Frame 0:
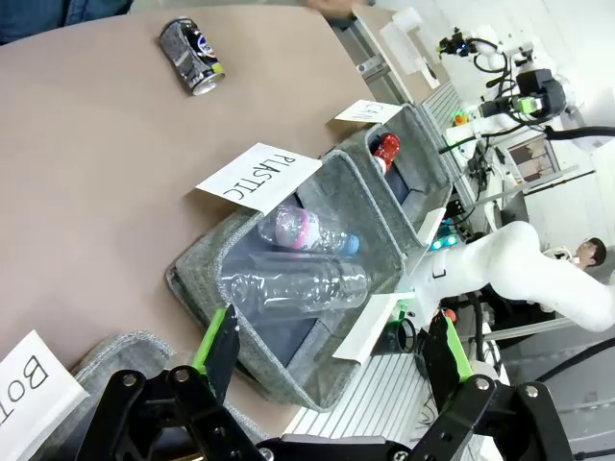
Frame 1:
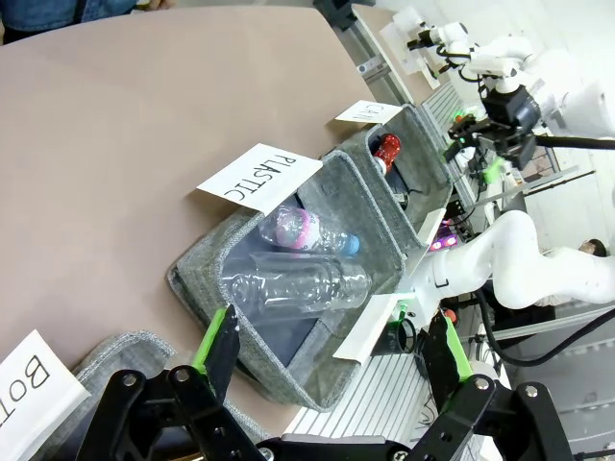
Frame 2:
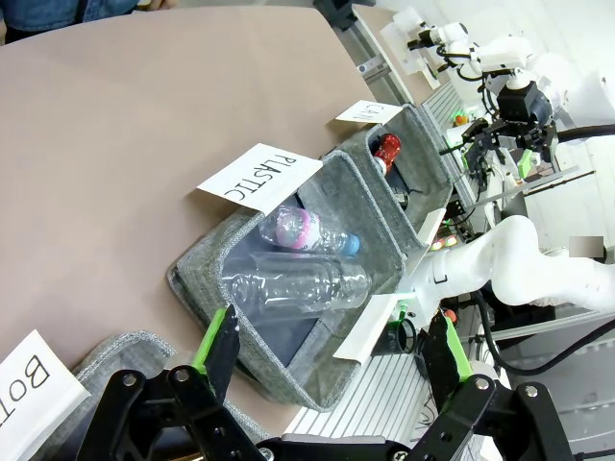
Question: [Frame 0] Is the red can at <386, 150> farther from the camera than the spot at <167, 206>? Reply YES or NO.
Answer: YES.

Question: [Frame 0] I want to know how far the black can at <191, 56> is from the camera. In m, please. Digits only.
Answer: 0.405

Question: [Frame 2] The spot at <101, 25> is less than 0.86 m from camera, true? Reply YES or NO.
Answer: YES.

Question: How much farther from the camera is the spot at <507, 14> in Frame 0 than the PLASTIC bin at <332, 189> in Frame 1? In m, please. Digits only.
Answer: 1.392

